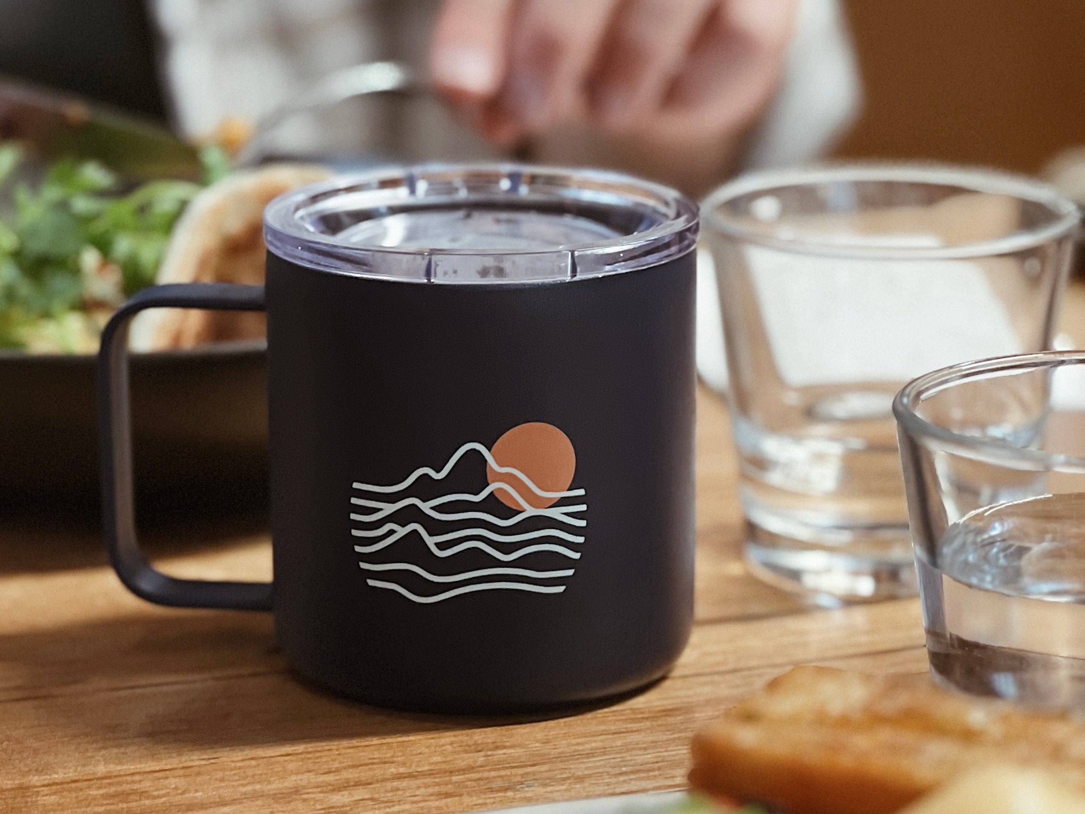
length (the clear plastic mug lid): 8.1 centimetres
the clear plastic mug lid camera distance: 55.2 centimetres
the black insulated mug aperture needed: 9.9 centimetres
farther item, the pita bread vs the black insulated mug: the pita bread
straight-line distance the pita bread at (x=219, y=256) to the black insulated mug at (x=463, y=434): 14.3 centimetres
